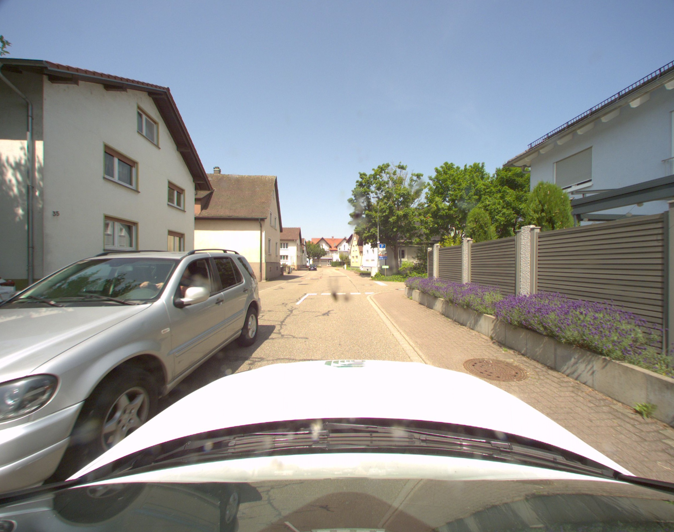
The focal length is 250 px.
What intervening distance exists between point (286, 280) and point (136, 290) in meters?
19.9

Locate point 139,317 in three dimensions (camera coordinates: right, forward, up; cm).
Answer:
(-181, 226, -47)

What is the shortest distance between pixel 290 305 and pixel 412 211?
51.0 feet

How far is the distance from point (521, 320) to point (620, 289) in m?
1.14

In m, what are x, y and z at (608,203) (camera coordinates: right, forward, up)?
(4.96, 4.69, 1.12)

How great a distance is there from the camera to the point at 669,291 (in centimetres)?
272

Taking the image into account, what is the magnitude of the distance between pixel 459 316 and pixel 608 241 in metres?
3.20

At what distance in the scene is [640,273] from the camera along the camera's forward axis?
3.00m

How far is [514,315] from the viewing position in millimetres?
3974

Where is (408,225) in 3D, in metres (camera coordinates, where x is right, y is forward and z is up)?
(5.90, 22.31, 3.38)

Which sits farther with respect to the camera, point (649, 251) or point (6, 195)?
point (6, 195)

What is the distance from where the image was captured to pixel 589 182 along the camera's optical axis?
859cm

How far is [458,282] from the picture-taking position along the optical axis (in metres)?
7.63

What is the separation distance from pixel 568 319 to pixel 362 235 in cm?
2193

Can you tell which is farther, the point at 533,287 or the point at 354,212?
the point at 354,212

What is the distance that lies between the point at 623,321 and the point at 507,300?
1368 mm

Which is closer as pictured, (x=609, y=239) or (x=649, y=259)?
(x=649, y=259)

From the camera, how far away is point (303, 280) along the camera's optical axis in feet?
78.8

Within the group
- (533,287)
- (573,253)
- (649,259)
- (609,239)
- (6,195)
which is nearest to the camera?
(649,259)

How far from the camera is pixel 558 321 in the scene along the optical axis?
10.3 feet

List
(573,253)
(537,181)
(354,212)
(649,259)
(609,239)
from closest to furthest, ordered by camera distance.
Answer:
1. (649,259)
2. (609,239)
3. (573,253)
4. (537,181)
5. (354,212)

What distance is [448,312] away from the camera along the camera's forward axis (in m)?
6.73

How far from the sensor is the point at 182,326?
2.68 m
